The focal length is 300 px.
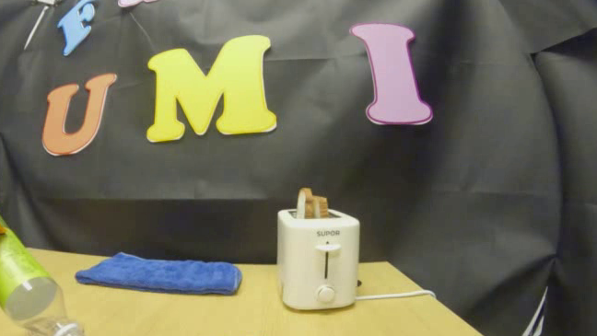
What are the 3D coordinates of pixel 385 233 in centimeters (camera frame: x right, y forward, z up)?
(22.9, 72.0, -18.1)

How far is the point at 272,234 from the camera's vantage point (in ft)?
2.358

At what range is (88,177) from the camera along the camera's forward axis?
762mm

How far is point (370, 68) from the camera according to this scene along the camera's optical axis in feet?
2.289

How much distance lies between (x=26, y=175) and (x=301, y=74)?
3.544 feet

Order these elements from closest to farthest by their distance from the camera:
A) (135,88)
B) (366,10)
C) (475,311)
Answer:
(475,311), (366,10), (135,88)

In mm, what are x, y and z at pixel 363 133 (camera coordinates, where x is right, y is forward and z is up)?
(159, 704, 99)

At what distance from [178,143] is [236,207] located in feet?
0.871

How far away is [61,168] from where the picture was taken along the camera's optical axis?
774 millimetres

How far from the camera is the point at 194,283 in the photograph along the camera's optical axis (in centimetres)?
52.4

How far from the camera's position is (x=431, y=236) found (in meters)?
0.682

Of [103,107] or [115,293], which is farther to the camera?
[103,107]

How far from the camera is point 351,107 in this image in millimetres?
708

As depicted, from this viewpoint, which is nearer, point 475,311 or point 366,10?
point 475,311

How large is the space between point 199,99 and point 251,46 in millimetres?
232

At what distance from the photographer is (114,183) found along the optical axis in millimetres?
755

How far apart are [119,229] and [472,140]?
1.029 meters

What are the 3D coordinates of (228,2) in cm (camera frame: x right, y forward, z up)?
(-19.2, 81.0, 63.5)

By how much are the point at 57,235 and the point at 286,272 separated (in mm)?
867

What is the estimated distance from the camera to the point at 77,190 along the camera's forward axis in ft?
2.482

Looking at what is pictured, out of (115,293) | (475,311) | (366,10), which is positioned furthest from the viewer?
(366,10)

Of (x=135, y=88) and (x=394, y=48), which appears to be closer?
(x=394, y=48)

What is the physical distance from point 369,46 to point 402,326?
27.64 inches
